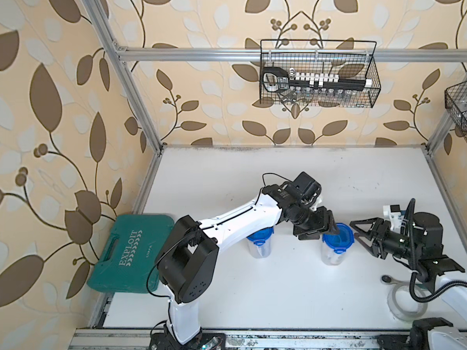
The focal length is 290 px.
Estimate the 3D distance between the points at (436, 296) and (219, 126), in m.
0.94
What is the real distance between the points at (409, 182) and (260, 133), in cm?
62.6
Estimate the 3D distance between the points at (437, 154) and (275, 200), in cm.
94.1
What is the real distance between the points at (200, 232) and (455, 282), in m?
0.50
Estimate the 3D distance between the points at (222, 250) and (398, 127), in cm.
96.3
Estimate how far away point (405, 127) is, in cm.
118.6
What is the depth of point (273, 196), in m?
0.63
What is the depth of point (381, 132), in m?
1.20
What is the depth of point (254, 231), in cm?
58.2
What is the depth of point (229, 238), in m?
0.51
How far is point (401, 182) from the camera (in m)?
1.12
